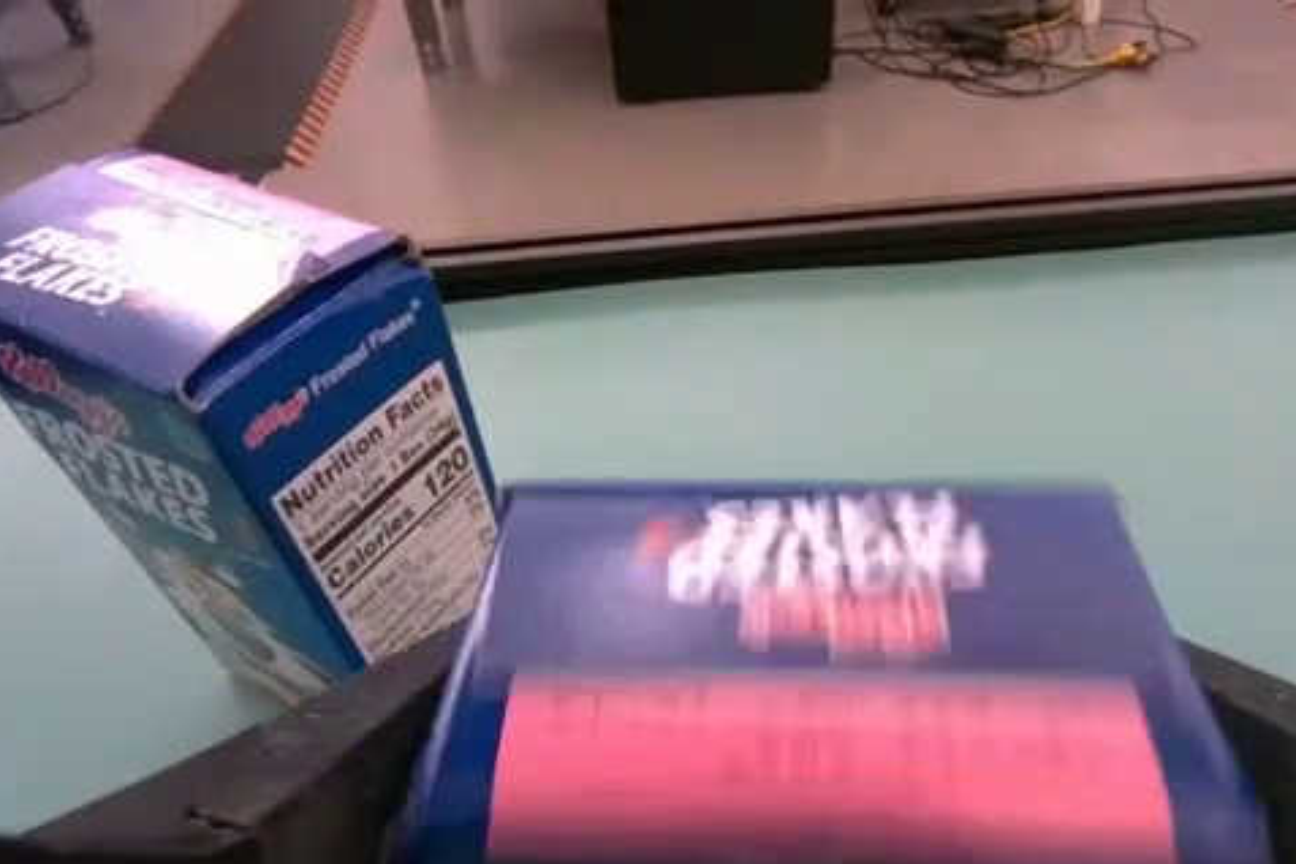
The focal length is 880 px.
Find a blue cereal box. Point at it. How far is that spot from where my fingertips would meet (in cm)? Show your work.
Where the fingertips would meet: at (801, 652), depth ~ 11.0 cm
Blue cereal box: at (830, 748), depth ~ 6.9 cm
Ahead = object depth - fingertip depth = 6.9 - 11.0 = -4.1 cm
Right of the fingertips ~ -0.1 cm
Down from the fingertips ~ 0.0 cm
Straight-line distance = sqrt(ahead**2 + right**2 + down**2) = sqrt((-4.1)**2 + (-0.1)**2 + 0.0**2) = 4.1 cm
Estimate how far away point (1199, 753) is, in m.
0.068
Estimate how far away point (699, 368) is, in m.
0.300
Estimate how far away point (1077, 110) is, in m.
2.518
